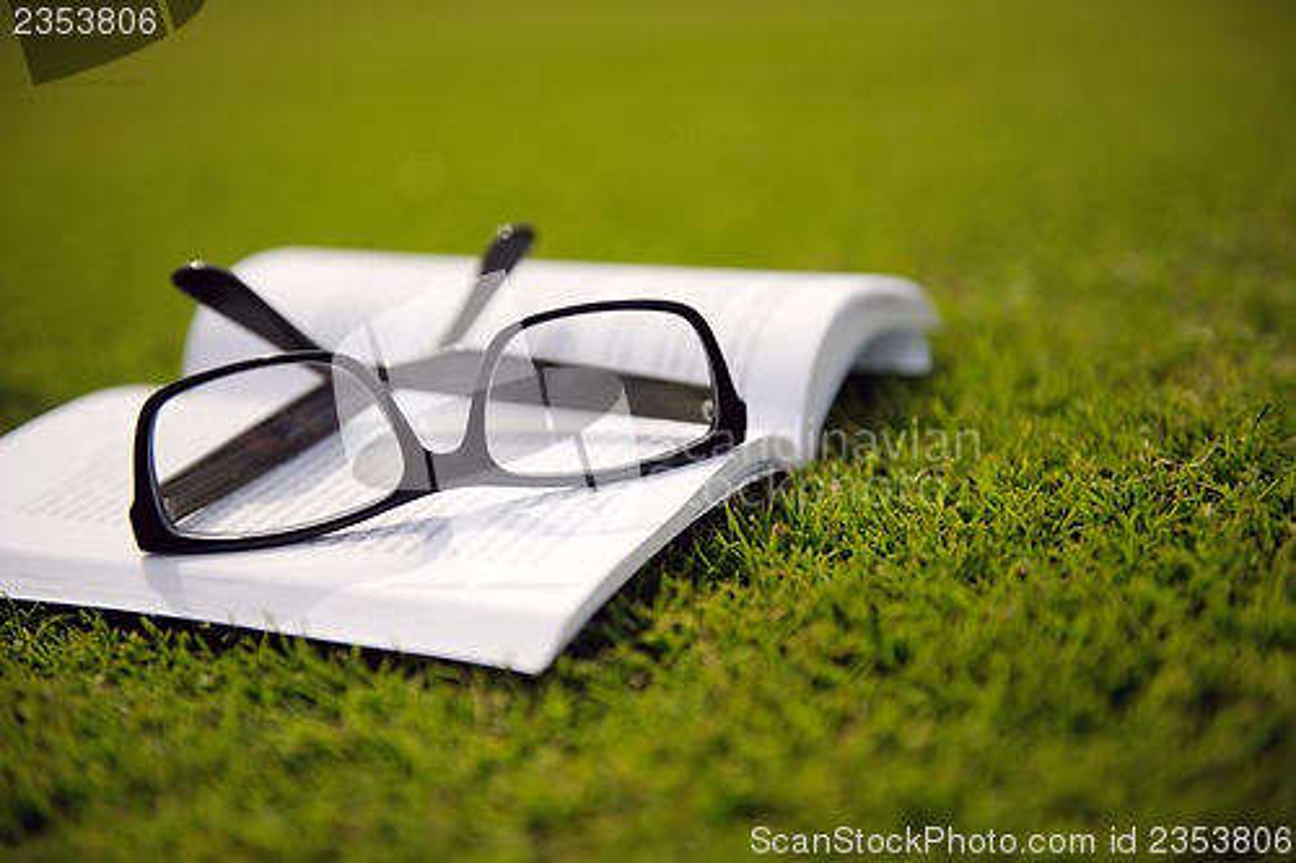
distance from camera to the spot at column 400, row 615: 0.345 m
the black eyeglass frame distance from lens: 0.375 m
estimated 3D distance, the spot at column 76, row 529 to the eyeglasses near column 426, row 426: 0.081 m
the eyeglasses depth estimate: 0.415 m
camera-to-spot at column 403, row 496 distance: 0.375 m
farther from viewpoint the spot at column 76, row 529 vs the spot at column 441, row 737: the spot at column 76, row 529
3D dist the black eyeglass frame near column 421, row 457 to the spot at column 400, row 615: 0.042 m
